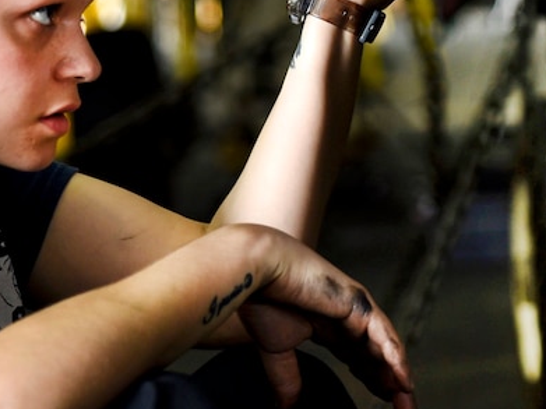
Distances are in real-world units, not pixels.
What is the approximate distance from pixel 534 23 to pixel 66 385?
0.80 meters

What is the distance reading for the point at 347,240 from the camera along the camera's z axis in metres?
3.54

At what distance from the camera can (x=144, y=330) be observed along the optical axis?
0.77 m

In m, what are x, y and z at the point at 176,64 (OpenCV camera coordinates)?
(-0.49, -0.71, 6.94)

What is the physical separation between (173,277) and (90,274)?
262 mm

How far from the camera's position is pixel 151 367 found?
2.60ft

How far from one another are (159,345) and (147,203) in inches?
11.7

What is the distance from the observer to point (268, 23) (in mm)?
4512

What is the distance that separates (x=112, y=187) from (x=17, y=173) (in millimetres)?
74

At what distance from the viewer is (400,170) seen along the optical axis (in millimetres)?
4681

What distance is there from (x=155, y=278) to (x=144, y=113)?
3.68 ft

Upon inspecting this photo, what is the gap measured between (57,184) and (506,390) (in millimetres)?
1343

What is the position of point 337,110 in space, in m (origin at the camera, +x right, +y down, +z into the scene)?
(0.05, -0.07, 0.97)

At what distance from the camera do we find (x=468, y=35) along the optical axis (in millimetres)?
8351

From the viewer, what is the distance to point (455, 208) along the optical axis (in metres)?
1.49

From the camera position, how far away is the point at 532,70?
2.02 meters

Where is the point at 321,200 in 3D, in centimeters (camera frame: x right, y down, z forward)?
(4, 0, 101)

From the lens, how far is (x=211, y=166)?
4.97m
